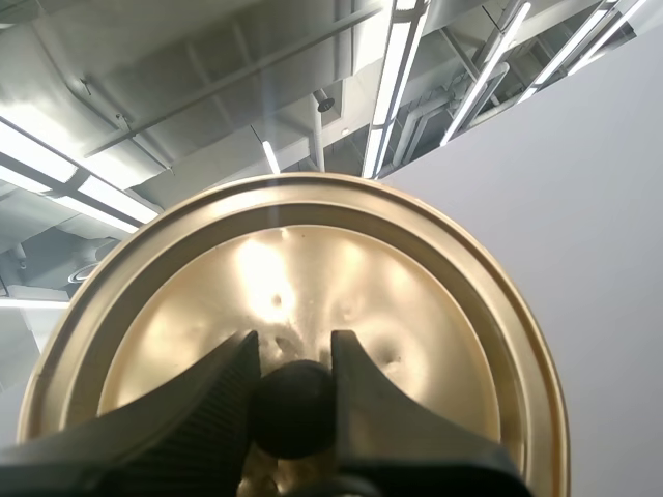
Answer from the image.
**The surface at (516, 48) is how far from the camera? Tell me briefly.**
Depth: 3.49 metres.

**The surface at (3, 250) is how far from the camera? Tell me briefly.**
Depth: 2.42 metres.

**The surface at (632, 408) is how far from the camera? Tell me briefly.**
Depth: 0.40 metres.

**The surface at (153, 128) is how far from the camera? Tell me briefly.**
Depth: 2.16 metres.

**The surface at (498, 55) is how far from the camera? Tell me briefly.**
Depth: 2.80 metres.

